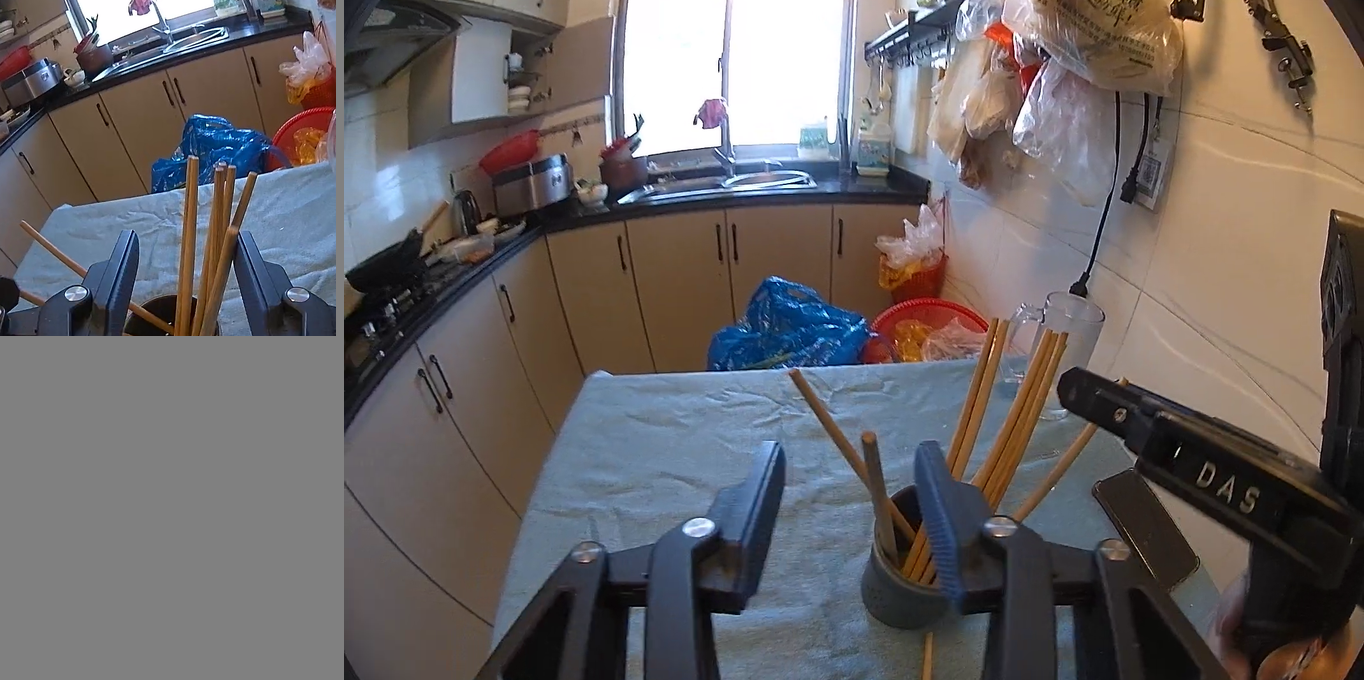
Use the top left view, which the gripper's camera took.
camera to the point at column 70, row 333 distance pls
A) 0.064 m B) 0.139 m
A

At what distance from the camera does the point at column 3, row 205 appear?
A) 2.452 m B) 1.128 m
B

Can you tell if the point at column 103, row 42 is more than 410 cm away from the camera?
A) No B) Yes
A

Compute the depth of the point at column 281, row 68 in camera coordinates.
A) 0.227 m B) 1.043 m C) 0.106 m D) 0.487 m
B

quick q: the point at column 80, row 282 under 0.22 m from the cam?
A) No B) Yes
A

